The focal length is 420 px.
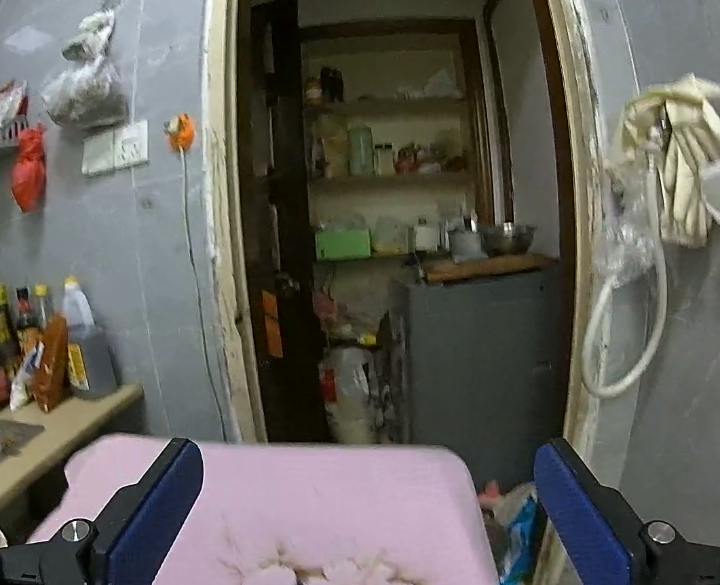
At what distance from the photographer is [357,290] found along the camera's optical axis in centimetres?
209.9

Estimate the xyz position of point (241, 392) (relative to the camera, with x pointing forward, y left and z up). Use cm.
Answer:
(80.7, 24.2, -20.1)

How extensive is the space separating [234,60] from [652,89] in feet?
2.568

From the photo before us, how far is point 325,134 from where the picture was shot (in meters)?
1.970

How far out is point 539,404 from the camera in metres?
1.176

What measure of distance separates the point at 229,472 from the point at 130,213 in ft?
1.863

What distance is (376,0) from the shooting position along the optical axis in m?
1.769

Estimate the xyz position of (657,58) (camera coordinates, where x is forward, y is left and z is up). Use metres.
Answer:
(0.541, -0.550, 0.455)

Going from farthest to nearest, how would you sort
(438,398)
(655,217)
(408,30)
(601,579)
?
(408,30)
(438,398)
(655,217)
(601,579)

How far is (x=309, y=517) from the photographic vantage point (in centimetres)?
40.0

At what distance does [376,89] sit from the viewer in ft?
6.540

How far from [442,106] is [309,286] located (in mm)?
1156

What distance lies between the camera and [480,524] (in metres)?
0.376

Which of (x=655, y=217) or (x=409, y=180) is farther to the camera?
(x=409, y=180)

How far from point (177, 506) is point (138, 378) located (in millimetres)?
850

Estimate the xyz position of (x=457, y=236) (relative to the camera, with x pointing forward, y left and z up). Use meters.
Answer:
(1.402, -0.334, 0.195)

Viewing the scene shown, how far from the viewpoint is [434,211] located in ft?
6.812

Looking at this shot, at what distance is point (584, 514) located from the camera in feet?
0.244

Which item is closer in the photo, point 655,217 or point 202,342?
point 655,217

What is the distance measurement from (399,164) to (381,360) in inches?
37.63

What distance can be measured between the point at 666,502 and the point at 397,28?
2.173 m

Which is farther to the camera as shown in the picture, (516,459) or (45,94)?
(516,459)

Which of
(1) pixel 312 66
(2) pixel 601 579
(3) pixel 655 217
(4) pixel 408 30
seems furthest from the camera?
(1) pixel 312 66
